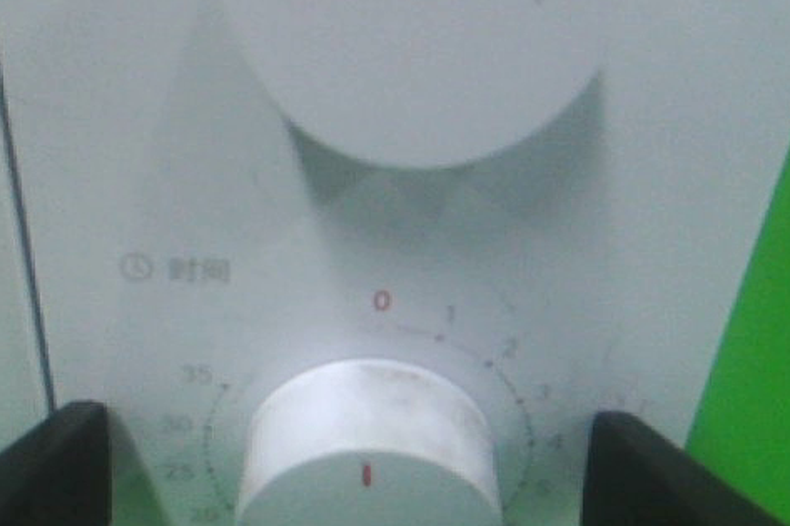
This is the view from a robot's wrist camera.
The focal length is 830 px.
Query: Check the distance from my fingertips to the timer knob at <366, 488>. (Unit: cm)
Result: 1.5 centimeters
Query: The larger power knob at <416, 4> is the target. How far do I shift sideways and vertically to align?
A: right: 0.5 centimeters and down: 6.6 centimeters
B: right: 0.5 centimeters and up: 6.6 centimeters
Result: B
